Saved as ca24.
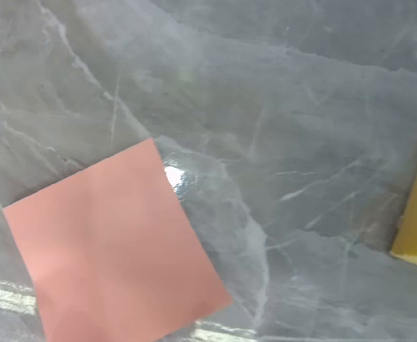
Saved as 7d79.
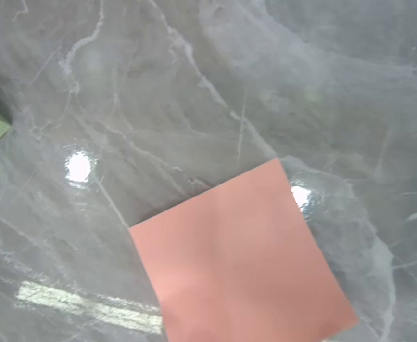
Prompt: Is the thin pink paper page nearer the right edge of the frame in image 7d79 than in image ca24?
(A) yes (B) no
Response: A

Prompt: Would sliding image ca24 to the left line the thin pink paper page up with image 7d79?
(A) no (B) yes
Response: A

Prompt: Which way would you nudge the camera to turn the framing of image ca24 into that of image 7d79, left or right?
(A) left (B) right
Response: A

